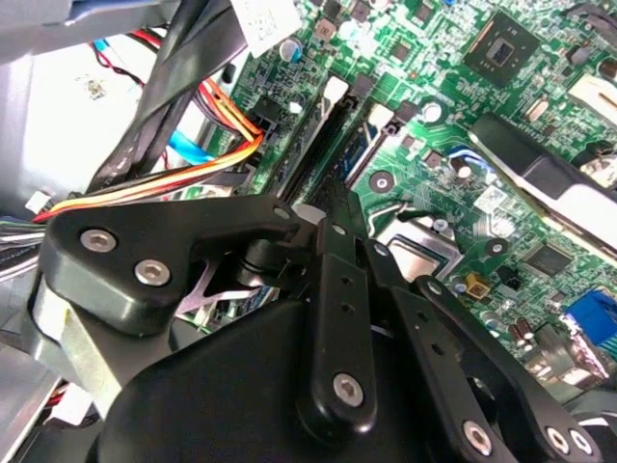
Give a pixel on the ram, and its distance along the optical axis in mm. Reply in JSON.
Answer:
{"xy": [359, 159], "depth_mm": 159}

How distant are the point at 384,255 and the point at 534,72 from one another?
0.329 ft

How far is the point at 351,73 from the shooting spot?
6.20 inches

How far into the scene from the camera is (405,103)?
14.5cm

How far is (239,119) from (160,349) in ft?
0.28

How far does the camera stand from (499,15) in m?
0.14

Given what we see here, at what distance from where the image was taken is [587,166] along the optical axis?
0.17 meters

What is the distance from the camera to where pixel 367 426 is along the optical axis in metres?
0.06

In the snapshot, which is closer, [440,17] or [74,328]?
[74,328]

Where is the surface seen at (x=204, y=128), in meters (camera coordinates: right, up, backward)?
(-0.047, 0.046, -0.174)

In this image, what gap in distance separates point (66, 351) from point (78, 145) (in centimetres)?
15.4

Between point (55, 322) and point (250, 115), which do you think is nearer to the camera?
point (55, 322)

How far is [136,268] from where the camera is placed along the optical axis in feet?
0.24

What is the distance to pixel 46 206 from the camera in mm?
210

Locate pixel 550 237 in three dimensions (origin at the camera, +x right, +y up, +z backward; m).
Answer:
(0.128, -0.005, -0.199)

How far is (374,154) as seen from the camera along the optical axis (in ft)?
0.56

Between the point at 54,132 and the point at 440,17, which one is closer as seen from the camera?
the point at 440,17

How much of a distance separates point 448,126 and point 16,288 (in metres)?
0.22
